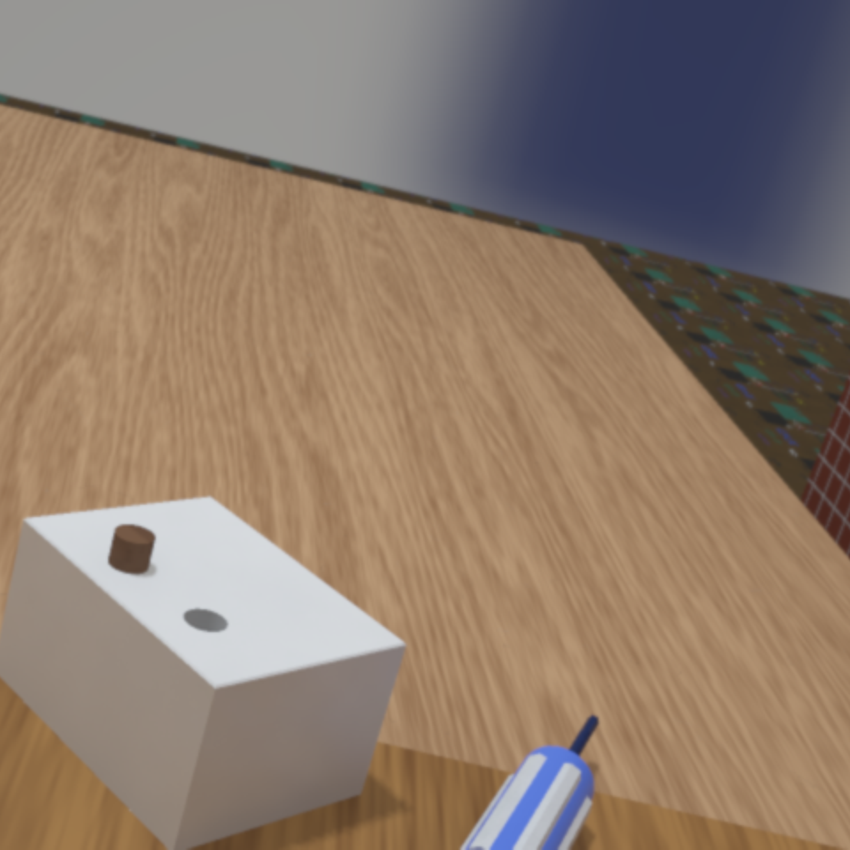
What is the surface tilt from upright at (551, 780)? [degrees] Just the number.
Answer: 82
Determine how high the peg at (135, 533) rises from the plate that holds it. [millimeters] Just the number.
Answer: 8
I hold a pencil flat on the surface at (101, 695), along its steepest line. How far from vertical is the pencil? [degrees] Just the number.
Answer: 0
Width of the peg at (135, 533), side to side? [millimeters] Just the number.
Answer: 10
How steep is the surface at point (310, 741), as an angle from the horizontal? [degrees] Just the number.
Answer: 90
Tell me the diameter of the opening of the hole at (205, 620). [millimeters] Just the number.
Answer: 10
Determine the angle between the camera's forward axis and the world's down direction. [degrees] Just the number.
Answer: 71
